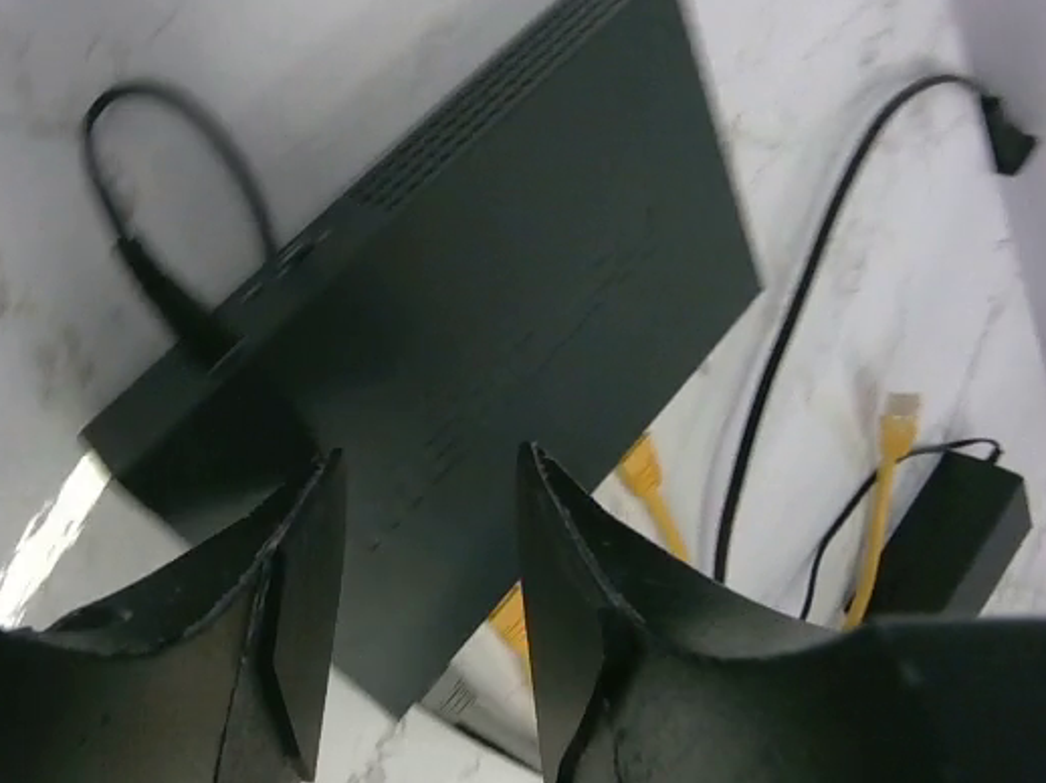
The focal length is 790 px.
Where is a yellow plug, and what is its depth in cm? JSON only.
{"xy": [897, 436], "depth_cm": 36.7}
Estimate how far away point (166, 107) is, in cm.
15.0
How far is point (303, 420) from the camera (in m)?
0.152
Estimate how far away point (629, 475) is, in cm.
25.9
